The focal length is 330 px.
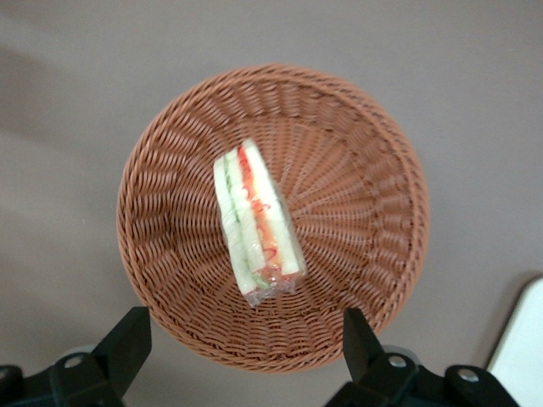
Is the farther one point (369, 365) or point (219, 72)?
point (219, 72)

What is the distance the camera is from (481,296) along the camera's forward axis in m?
0.370

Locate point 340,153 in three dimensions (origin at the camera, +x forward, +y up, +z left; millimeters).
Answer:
(341, 57, -69)

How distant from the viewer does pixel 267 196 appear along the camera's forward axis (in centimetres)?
26.7

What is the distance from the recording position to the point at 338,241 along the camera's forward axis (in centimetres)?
34.6

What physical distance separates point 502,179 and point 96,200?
0.446 meters

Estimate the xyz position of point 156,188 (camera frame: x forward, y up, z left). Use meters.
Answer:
(0.328, 0.019, 0.117)

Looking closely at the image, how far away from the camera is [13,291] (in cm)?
37.1

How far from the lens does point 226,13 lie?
1.116 feet

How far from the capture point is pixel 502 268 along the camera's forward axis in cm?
36.7

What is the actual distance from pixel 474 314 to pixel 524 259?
0.268ft

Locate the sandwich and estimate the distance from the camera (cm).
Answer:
[256, 223], 25.4 cm

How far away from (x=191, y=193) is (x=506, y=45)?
365 mm

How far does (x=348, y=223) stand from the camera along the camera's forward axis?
1.129ft

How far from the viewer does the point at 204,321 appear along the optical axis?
339 millimetres

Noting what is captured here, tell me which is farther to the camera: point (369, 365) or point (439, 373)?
point (439, 373)

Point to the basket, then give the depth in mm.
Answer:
[170,253], 350 mm

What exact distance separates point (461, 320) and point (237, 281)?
0.285 meters

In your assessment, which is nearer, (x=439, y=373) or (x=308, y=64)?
(x=308, y=64)
